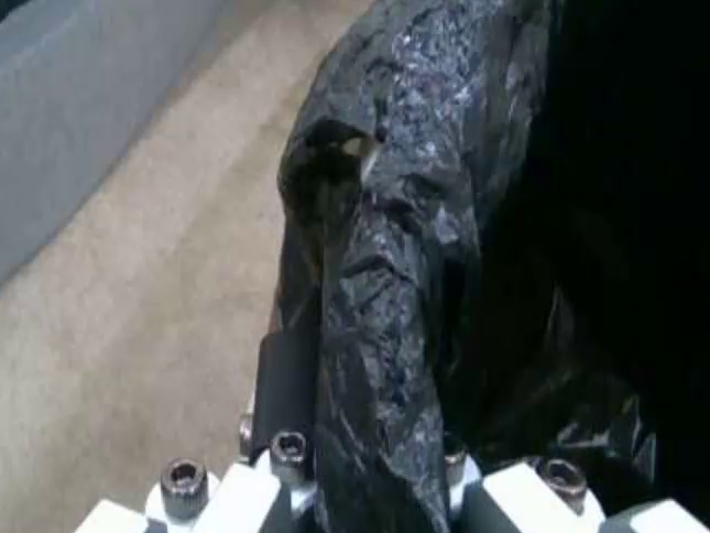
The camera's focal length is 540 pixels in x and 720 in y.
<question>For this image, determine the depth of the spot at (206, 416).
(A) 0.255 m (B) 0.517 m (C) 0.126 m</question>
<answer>(B) 0.517 m</answer>
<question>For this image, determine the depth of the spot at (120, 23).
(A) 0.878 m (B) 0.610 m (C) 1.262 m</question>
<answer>(B) 0.610 m</answer>
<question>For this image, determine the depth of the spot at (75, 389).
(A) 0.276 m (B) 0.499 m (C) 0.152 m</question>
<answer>(B) 0.499 m</answer>
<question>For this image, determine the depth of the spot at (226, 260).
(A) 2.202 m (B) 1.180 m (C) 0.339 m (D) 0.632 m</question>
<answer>(D) 0.632 m</answer>
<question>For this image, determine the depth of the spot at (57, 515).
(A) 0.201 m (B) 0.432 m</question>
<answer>(B) 0.432 m</answer>
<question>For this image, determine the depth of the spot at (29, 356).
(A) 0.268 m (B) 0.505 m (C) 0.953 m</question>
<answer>(B) 0.505 m</answer>
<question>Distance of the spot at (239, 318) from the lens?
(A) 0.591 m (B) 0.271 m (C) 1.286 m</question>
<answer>(A) 0.591 m</answer>
